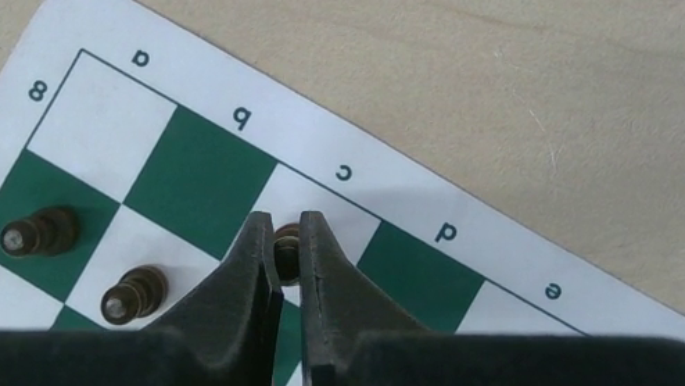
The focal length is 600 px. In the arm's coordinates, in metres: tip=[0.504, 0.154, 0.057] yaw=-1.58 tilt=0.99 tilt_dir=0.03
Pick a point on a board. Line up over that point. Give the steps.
Board: at (137, 131)
Going straight down, the gripper lands at: (297, 222)
Error right in the image ≈ -0.051 m
Error up in the image ≈ 0.030 m
Image right, in the arm's axes = (cos(yaw), sin(yaw)) = (cos(-1.58), sin(-1.58)) = (-0.009, -1.000)
Image up, in the arm's axes = (-sin(yaw), cos(yaw)) = (1.000, -0.009)
Move = error right * image right + error up * image up = -0.051 * (-0.009, -1.000) + 0.030 * (1.000, -0.009) = (0.030, 0.051) m
Target = tip + move = (0.504, 0.154) + (0.030, 0.051) = (0.534, 0.205) m
Distance to move = sqrt(0.030^2 + 0.051^2) = 0.059 m
Lined up to begin with (within 0.02 m)? 0.059 >= 0.02, so no
